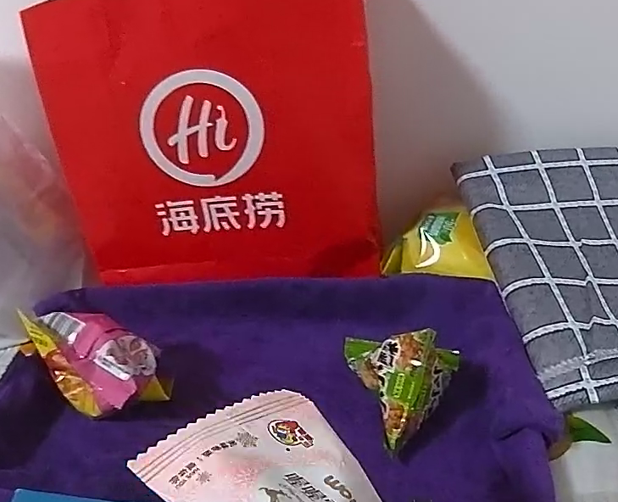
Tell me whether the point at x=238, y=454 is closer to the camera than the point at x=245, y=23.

Yep

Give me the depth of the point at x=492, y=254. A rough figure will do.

Roughly 36 cm

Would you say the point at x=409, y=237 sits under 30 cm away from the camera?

Nope

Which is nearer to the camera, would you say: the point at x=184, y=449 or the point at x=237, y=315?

The point at x=184, y=449

